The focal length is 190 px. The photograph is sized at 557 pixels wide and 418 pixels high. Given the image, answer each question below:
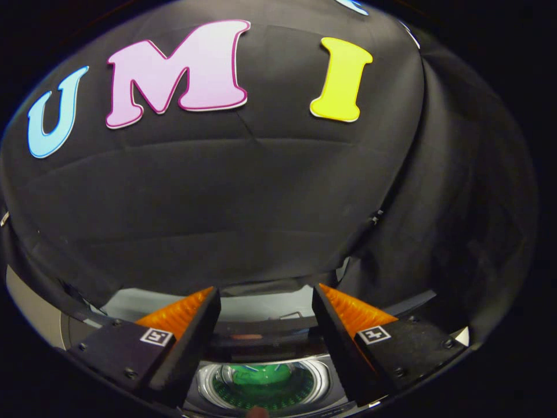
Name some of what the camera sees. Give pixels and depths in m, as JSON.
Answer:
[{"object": "black cloth wall", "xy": [240, 191], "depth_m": 0.517}]

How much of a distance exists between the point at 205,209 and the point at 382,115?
62.1cm

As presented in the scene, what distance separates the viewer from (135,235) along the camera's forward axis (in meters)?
0.517

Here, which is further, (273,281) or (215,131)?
(273,281)

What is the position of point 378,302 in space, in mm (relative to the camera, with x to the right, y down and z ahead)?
(508, 522, 738)

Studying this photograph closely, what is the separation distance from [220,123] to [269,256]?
60.1 centimetres

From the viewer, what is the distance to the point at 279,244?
71.9 cm

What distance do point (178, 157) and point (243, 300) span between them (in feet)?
3.217

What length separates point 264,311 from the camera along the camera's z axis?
97.3 centimetres

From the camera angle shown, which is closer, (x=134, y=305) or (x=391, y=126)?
(x=391, y=126)

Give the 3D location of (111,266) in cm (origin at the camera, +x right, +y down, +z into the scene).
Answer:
(-77.7, 29.7, 58.5)

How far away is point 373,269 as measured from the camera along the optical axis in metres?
0.795

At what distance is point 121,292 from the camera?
907 millimetres

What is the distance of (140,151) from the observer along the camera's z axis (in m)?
0.355

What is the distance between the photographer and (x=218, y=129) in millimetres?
385

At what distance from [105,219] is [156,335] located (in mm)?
641

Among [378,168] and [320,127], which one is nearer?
[320,127]

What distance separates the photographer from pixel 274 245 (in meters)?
0.718
